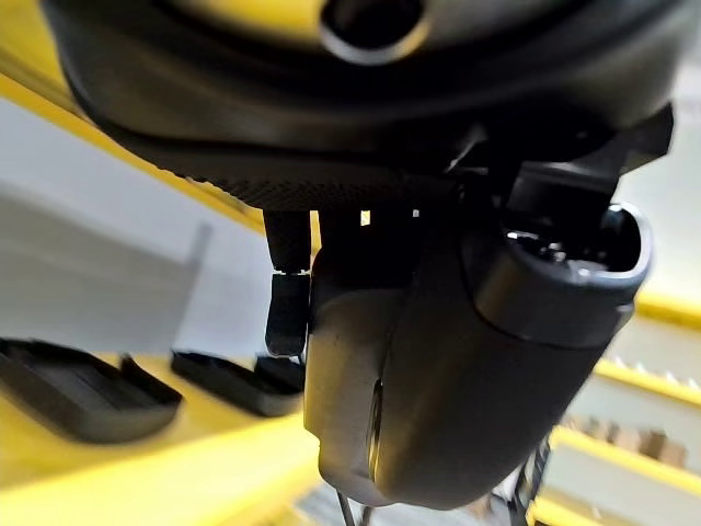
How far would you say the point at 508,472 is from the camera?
0.276 ft

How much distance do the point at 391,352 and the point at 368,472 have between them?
0.219ft

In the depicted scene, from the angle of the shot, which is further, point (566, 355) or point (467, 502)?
point (467, 502)

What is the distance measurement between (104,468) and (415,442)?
15.62 inches

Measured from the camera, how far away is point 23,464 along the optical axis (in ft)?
0.979

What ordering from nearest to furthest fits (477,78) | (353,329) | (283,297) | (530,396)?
(477,78) < (530,396) < (353,329) < (283,297)

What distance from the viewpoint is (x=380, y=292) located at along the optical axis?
0.276 ft

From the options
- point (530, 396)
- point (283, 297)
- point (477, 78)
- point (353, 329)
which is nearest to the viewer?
point (477, 78)

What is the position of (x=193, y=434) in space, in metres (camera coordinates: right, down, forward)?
(-0.228, 0.205, 0.446)

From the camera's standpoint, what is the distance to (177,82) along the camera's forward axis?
0.049 m

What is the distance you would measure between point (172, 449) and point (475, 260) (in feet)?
1.538

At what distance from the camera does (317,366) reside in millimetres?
110

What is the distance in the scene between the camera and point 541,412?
0.070 meters

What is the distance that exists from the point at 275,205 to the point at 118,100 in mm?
38

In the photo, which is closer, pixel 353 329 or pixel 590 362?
pixel 590 362

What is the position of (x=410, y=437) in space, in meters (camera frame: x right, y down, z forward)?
(0.012, 0.041, 0.086)

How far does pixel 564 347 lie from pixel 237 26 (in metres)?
0.072

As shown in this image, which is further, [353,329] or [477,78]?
[353,329]

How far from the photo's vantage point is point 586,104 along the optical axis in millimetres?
45

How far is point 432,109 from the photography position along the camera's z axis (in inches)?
1.92

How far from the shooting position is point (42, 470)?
30.0 cm

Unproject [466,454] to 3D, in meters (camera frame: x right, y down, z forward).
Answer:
(0.025, 0.043, 0.082)

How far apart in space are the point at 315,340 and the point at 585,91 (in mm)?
87
